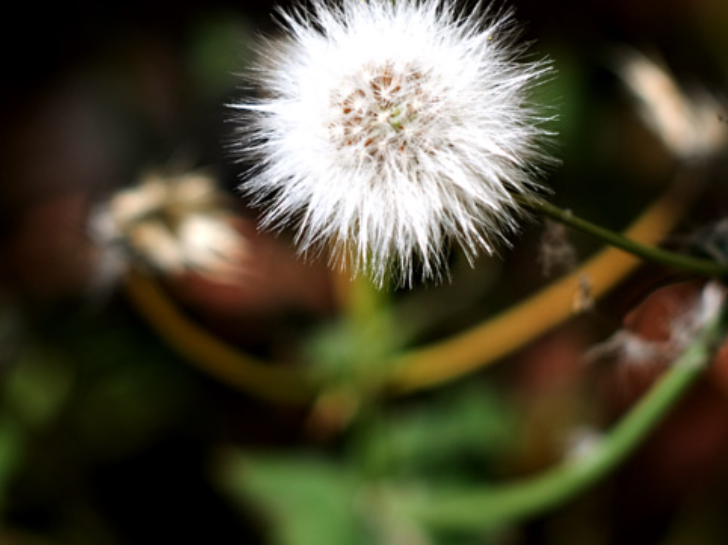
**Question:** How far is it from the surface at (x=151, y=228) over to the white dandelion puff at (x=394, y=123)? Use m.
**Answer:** 0.034 m

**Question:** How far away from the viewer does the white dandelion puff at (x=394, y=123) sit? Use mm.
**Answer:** 126 mm

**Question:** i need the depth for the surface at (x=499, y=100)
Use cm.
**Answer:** 12.4 cm

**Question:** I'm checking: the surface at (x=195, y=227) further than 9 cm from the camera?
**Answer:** Yep

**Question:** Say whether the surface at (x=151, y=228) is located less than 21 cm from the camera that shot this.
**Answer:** Yep

